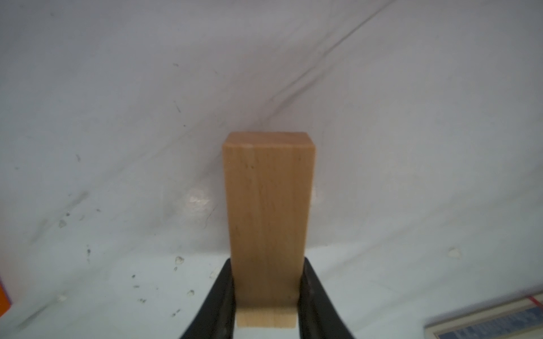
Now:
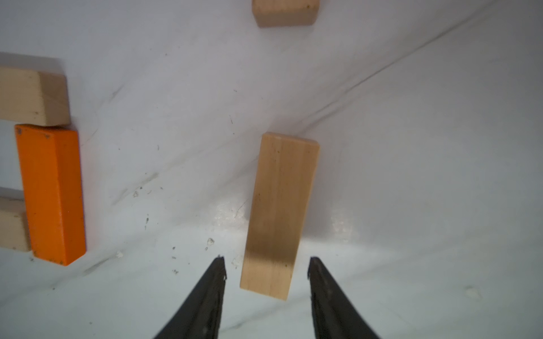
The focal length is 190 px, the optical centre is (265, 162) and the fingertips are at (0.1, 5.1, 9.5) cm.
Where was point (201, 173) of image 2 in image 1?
[150, 183]
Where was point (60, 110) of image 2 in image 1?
out of view
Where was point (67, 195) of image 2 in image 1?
out of view
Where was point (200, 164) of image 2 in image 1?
[145, 172]
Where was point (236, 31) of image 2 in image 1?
out of view
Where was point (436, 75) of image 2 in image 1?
[428, 24]
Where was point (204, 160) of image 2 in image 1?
[150, 166]
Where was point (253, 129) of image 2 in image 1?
[211, 117]
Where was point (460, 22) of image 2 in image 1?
out of view
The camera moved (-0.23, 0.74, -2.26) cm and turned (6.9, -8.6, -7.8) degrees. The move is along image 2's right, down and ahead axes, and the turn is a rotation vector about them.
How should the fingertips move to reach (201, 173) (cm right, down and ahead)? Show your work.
In image 1: (150, 183)
Lens distortion: small
With the camera's turn undone = (150, 183) rotated by (-6.9, 8.6, 7.8) degrees = (181, 191)
Disparity in x = 181 - 201 = -20 px
Pixels from centre = 181 - 265 = -84 px
Depth = (focal length * move right - pixels from centre * move ahead) / disparity = (190 * (-0.23) - (-84) * (-2.26)) / (-20) = (-43.7 - 189.84) / (-20) = -233.54 / (-20) = 11.7 cm
Right of the camera = (x - centre x) * depth / focal length = (201 - 265) * 11.7 / 190 = -3.9 cm
Down from the camera = (y - centre y) * depth / focal length = (173 - 162) * 11.7 / 190 = 0.7 cm
Offset = (right, down, depth) - fingertips = (-3.9, 0.7, 11.7) - (0.1, 5.1, 9.5) = (-4.0, -4.4, 2.2) cm
Would closing now pinch that exact spot? no
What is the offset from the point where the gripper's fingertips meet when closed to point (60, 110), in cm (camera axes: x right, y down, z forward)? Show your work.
In image 1: out of view, so can't triangulate
Estimated depth ~ 11.2 cm
Right of the camera ~ -12.1 cm
Down from the camera ~ -2.9 cm
Offset = (right, down, depth) - fingertips = (-12.1, -2.9, 11.2) - (0.1, 5.1, 9.5) = (-12.2, -8.0, 1.7) cm
Would closing now pinch that exact spot? no
